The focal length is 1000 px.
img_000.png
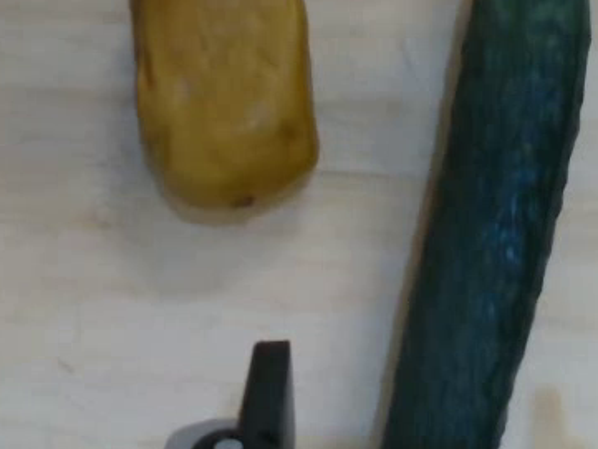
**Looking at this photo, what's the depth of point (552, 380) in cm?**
32.7

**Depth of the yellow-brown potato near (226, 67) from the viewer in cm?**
29.6

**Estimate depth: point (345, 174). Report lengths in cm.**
34.2

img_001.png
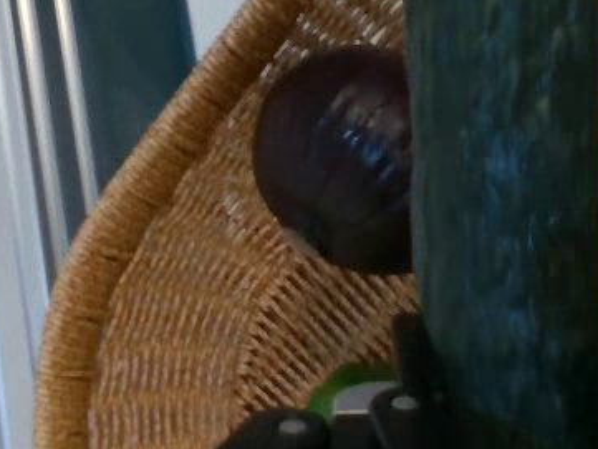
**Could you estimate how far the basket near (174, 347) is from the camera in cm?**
39.7

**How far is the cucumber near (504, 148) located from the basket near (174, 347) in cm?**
26.7

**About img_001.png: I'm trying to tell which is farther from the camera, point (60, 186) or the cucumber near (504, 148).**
point (60, 186)

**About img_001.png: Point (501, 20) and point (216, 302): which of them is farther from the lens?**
point (216, 302)

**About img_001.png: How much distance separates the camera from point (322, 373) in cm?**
37.9

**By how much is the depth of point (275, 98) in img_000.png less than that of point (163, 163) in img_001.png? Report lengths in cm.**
9.2

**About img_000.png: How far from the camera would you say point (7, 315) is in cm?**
34.1

